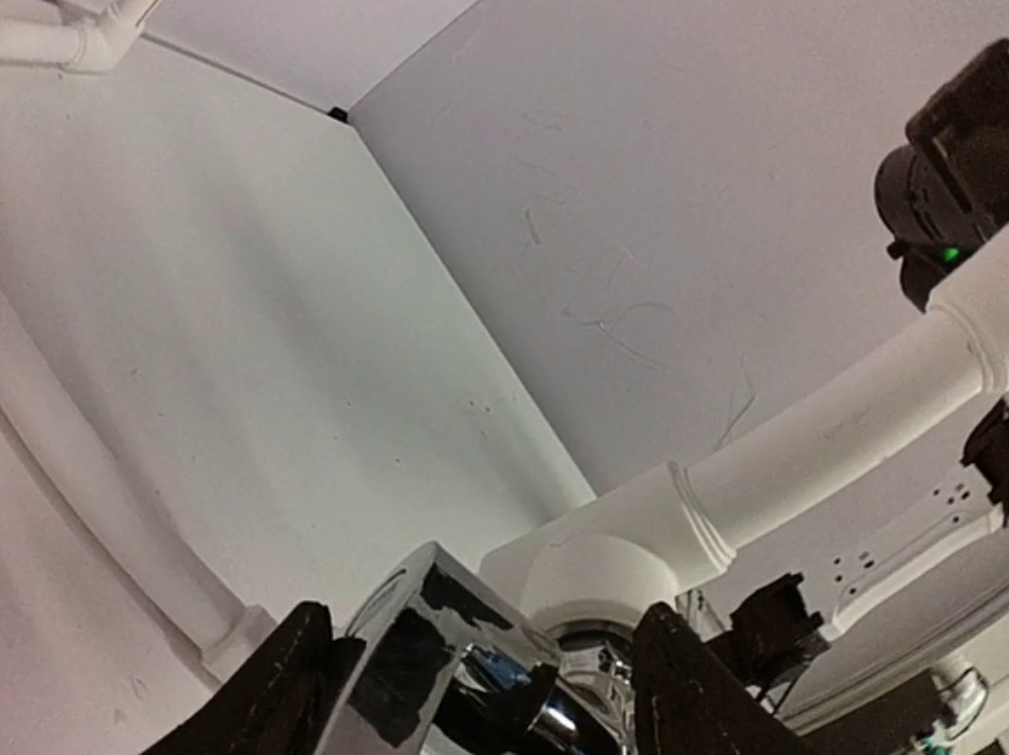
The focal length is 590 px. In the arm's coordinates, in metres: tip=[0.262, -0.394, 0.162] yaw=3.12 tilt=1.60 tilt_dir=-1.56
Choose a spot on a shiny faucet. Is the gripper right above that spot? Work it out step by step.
Shiny faucet: at (445, 660)
Going straight down, the gripper lands at: (481, 632)
Error right in the image ≈ -0.005 m
Error up in the image ≈ -0.008 m
Image right, in the arm's axes = (cos(yaw), sin(yaw)) = (cos(3.12), sin(3.12)) = (-1.000, 0.022)
Image up, in the arm's axes = (-sin(yaw), cos(yaw)) = (-0.022, -1.000)
Move = error right × image right + error up × image up = -0.005 × (-1.000, 0.022) + (-0.008) × (-0.022, -1.000) = (0.005, 0.008) m
Target = tip + move = (0.262, -0.394) + (0.005, 0.008) = (0.267, -0.386) m
Distance to move = √(0.005² + 0.008²) = 0.009 m
Lined up (within 0.02 m)? 0.009 < 0.02, so yes
